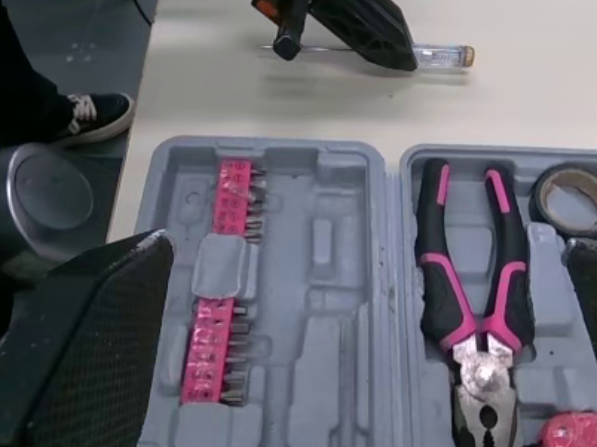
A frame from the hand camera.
Input: Straight-line distance, point (493, 189) to point (220, 190), in cm?
Output: 13.6cm.
Input: Could you check which is nearer to the camera, point (137, 159) or point (517, 236)?
Output: Point (517, 236).
Input: Looking at this photo, what's the depth of point (220, 190), in cm?
Output: 29.5cm.
Input: how far away is point (483, 140) from point (517, 236)
Give it in cm.
Output: 7.6cm.
Input: What's the z-distance of point (122, 293) from the camera, in cm?
Output: 8.0cm.
